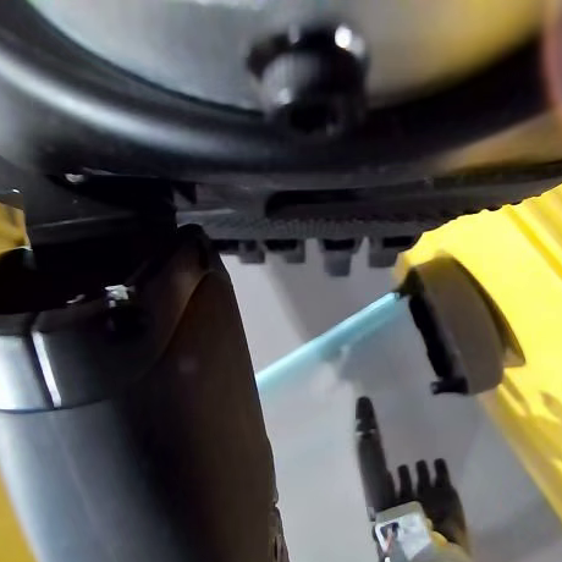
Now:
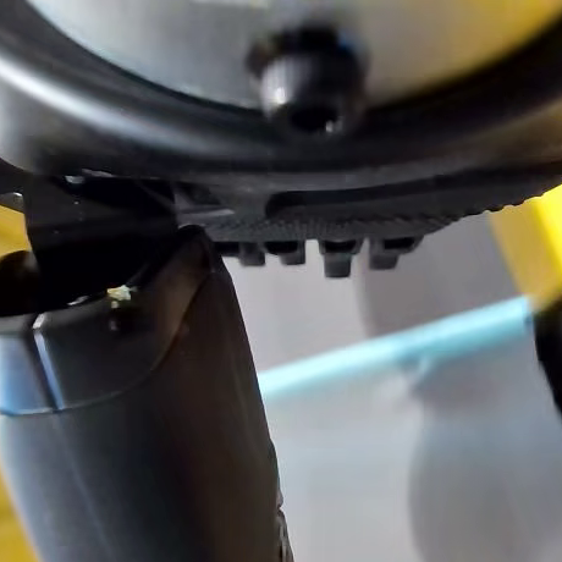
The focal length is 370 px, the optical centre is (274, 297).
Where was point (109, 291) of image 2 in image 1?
on the gripper
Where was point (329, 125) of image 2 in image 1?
on the gripper
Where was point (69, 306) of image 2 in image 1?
on the gripper
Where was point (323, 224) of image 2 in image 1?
on the gripper
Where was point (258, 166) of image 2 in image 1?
on the gripper
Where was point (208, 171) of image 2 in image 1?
on the gripper
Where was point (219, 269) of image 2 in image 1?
on the gripper
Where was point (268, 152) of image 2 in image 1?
on the gripper
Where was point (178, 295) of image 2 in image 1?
on the gripper
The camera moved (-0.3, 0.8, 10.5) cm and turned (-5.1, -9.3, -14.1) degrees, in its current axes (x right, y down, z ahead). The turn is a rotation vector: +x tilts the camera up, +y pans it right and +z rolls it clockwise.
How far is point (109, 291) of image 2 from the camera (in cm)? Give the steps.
Match in image 1: it moves with the camera, so can't triangulate
Depth ~ 5.5 cm
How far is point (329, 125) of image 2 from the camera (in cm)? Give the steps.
Match in image 1: it moves with the camera, so can't triangulate
Depth ~ 5.8 cm
